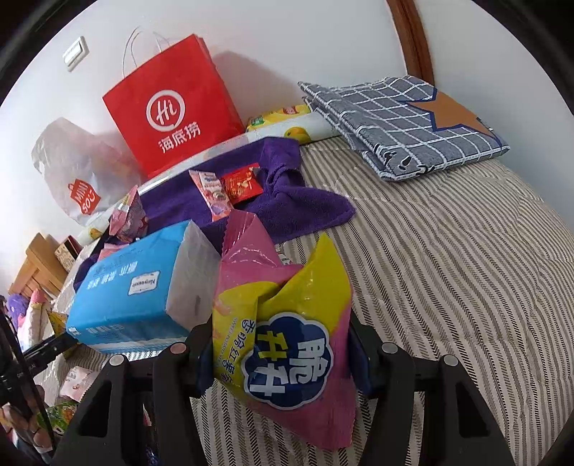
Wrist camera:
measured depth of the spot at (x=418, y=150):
7.6 inches.
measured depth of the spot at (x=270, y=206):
6.9 inches.
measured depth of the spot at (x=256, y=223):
4.5 inches.
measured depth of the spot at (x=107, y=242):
11.9 inches.
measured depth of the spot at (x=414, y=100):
11.0 inches.
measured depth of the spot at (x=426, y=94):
10.7 inches.
